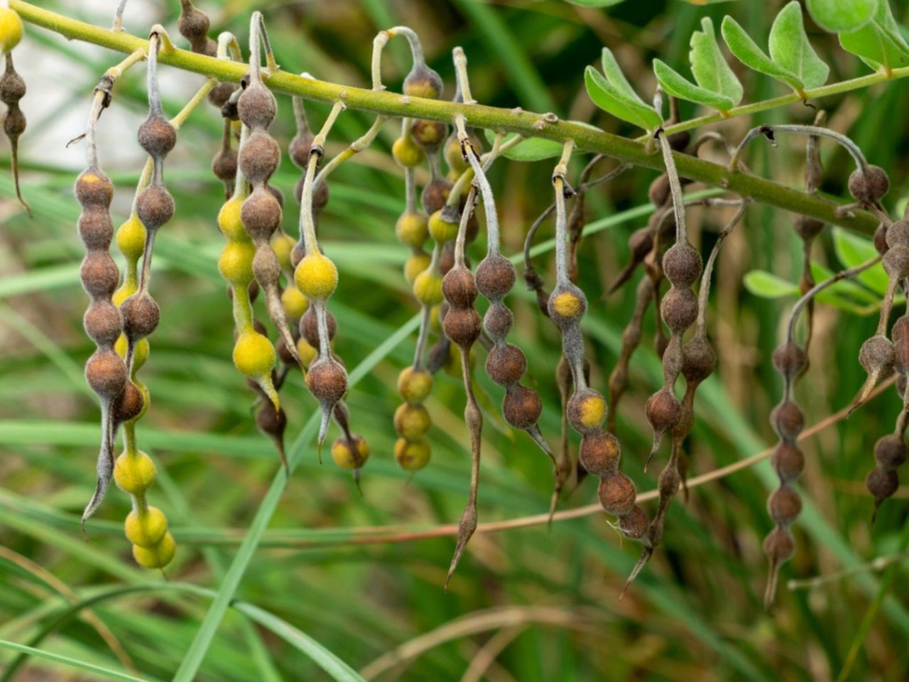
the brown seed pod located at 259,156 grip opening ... 0.009 m.
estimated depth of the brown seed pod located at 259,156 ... 0.406 m.
